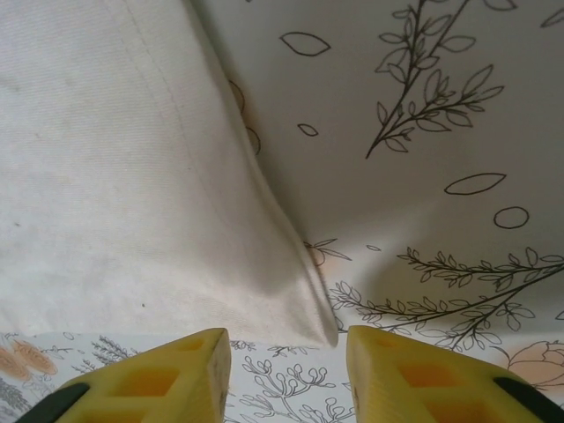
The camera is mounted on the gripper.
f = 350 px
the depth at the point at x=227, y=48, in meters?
Roughly 0.073 meters
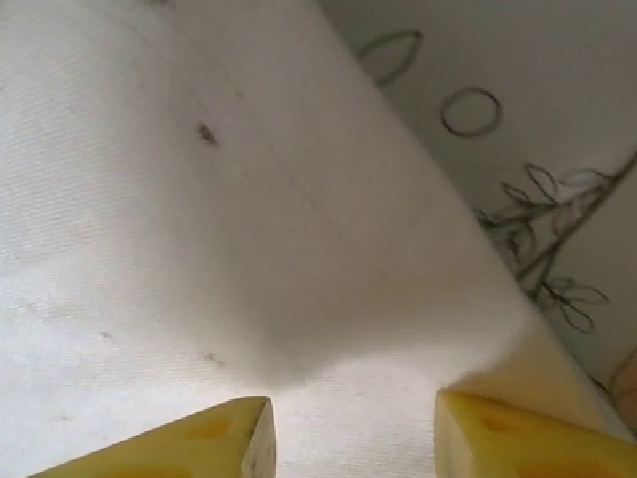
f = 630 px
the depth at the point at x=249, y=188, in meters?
Roughly 0.078 meters
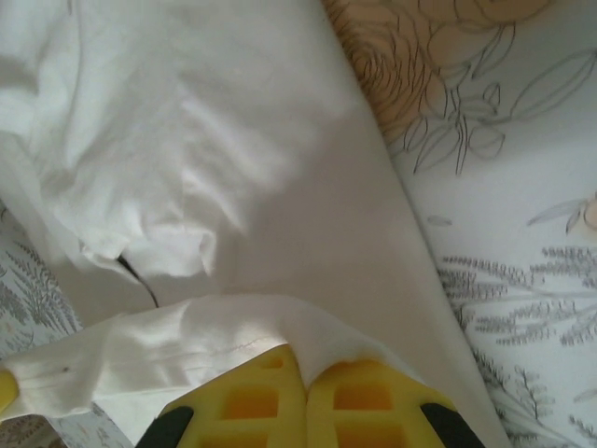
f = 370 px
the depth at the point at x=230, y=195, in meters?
Roughly 0.139 meters
